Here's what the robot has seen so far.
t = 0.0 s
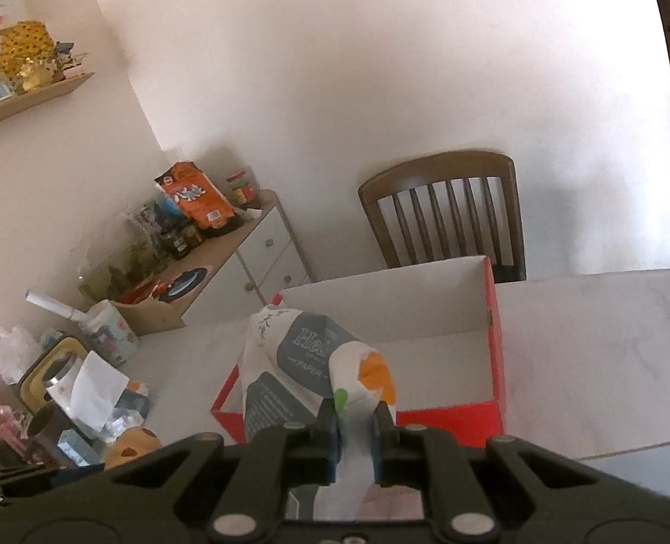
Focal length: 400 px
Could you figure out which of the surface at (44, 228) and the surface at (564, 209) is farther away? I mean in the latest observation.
The surface at (564, 209)
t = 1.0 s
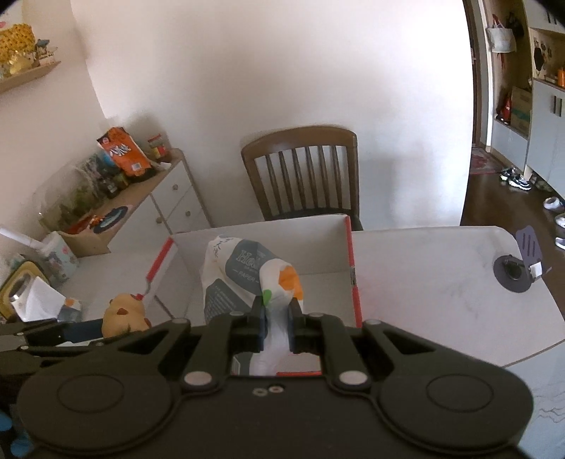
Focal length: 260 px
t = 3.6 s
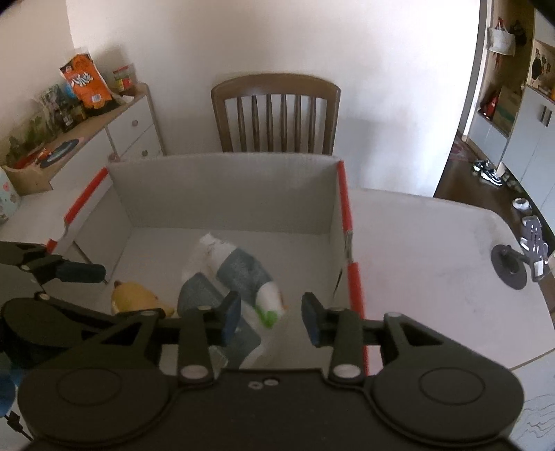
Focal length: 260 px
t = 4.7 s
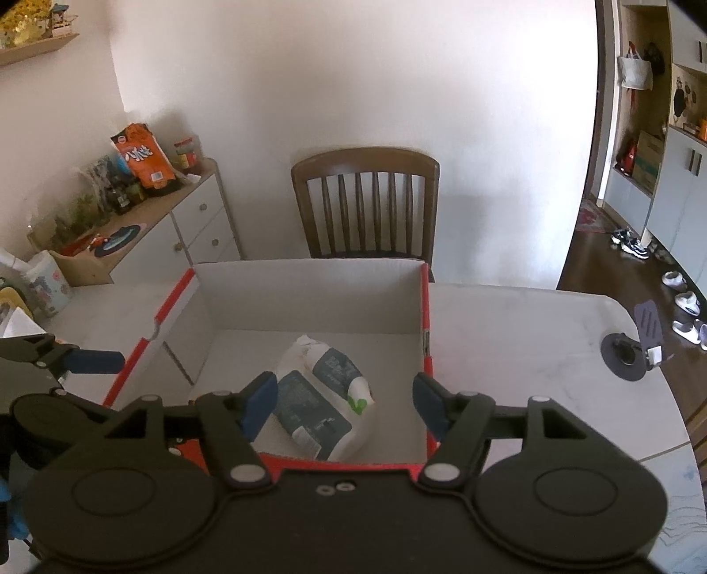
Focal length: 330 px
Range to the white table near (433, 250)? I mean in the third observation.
29.1 centimetres
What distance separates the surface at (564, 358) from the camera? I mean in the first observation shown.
39.6 centimetres
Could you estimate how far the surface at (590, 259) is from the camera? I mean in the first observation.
111.6 centimetres
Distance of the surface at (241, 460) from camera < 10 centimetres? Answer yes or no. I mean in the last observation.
Yes
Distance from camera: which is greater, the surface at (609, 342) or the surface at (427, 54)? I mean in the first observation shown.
The surface at (427, 54)
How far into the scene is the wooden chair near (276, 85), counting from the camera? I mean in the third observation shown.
79.8 centimetres
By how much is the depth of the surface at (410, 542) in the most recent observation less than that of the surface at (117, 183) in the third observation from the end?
88.3 centimetres
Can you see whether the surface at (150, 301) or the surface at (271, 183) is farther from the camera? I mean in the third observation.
The surface at (271, 183)
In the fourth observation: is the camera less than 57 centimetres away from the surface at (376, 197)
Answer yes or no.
No
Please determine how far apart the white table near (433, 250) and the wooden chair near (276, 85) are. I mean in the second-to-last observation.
77.4 centimetres
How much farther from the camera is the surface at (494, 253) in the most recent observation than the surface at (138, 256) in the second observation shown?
54.9 centimetres
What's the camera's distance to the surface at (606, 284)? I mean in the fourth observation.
152.0 centimetres
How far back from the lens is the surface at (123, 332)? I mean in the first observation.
79.6 centimetres
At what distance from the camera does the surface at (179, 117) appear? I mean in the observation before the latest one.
94.2 centimetres
